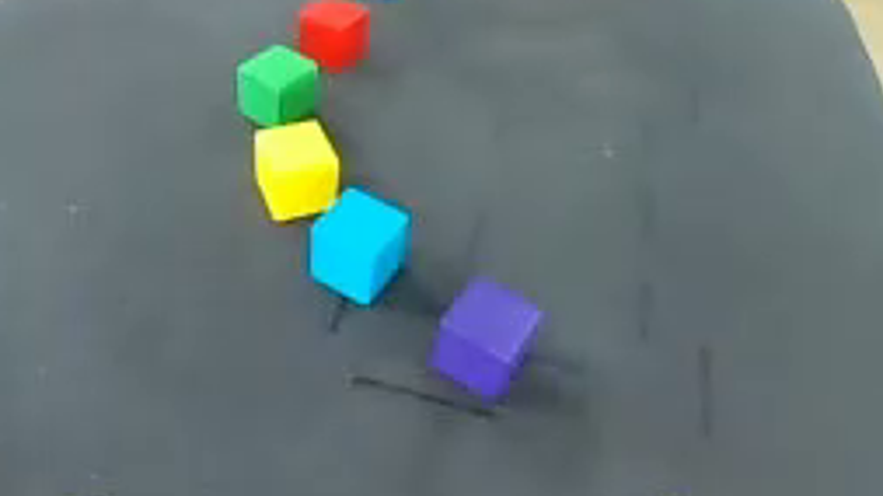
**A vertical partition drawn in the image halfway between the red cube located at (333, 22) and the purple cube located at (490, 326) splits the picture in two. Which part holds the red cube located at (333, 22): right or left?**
Left

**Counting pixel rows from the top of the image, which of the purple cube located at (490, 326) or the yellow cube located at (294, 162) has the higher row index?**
The purple cube

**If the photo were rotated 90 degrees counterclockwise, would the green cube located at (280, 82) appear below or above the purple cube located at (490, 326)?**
Below

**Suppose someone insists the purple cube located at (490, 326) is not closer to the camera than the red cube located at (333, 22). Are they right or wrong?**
Wrong

